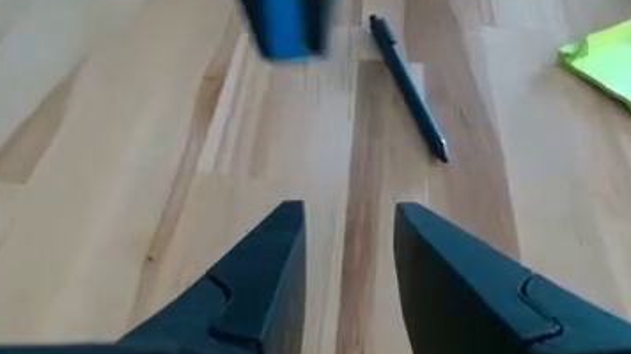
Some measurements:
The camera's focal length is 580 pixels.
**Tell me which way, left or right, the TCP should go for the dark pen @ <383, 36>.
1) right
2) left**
1)

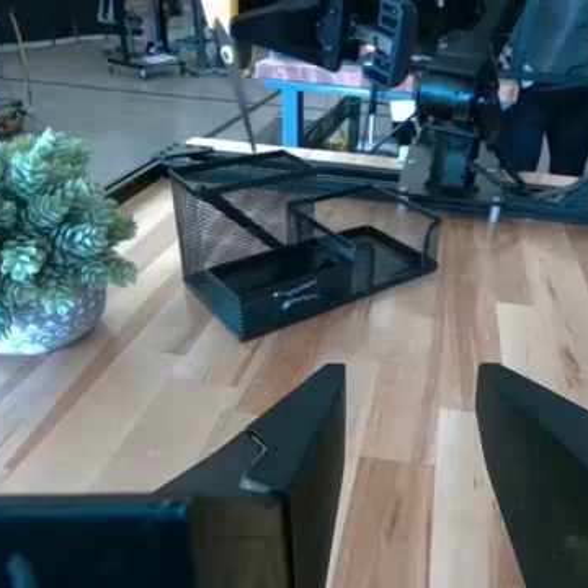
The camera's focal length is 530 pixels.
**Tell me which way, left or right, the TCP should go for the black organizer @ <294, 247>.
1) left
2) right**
1)

